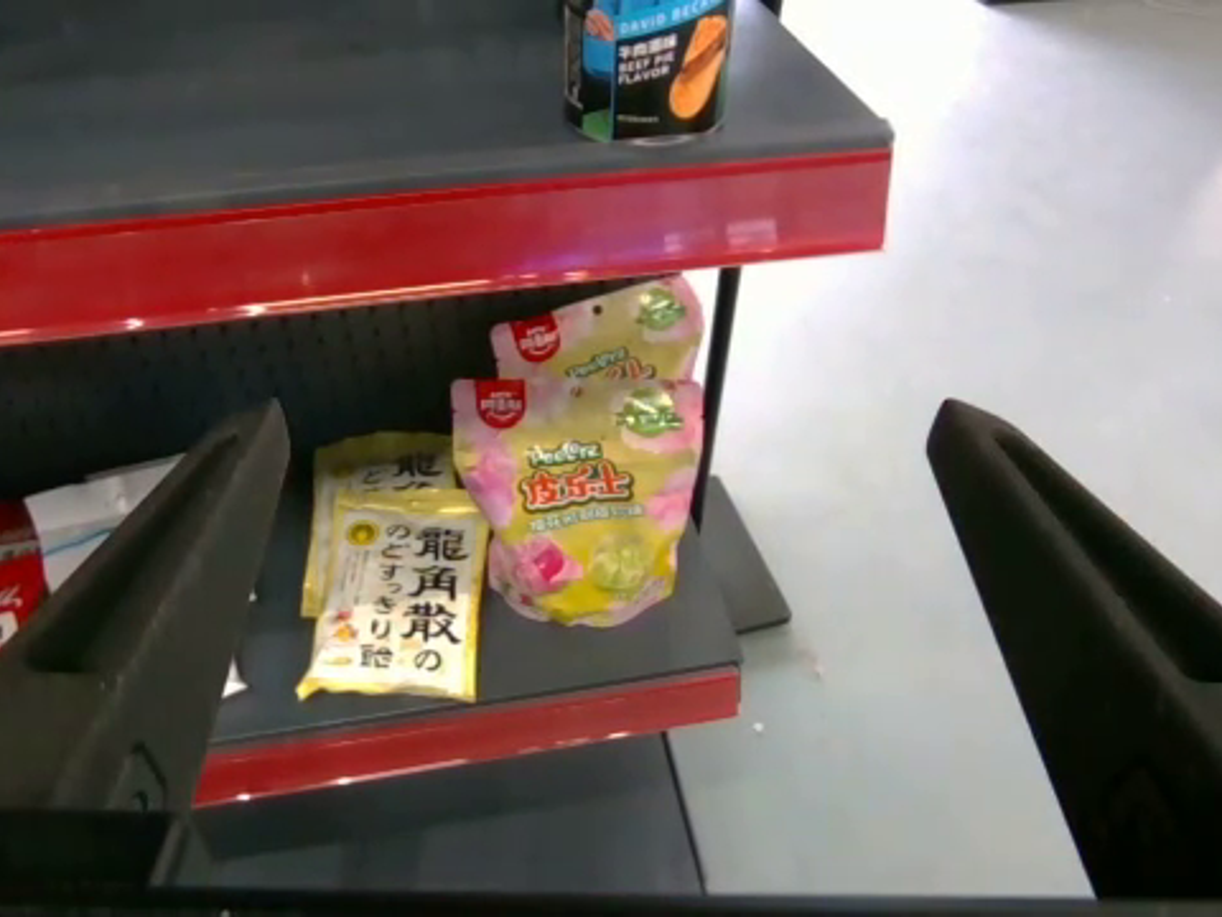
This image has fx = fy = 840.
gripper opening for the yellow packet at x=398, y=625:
12cm
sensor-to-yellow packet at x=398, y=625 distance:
65cm
